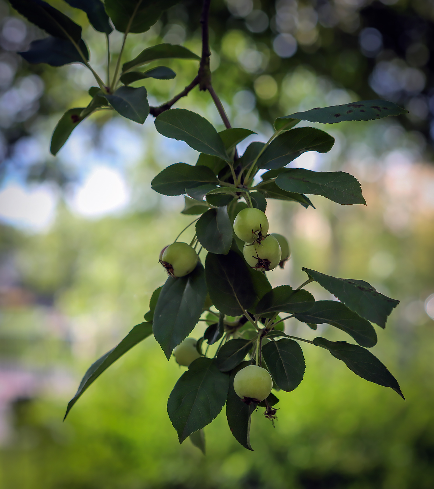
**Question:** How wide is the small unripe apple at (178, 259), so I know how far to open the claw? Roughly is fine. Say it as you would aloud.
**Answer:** two centimetres

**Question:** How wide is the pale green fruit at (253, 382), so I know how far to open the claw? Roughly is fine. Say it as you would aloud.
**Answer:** two centimetres

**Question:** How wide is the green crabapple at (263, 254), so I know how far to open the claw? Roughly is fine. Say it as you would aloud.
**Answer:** two centimetres

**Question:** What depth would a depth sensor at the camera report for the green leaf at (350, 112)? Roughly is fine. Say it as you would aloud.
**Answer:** thirty centimetres

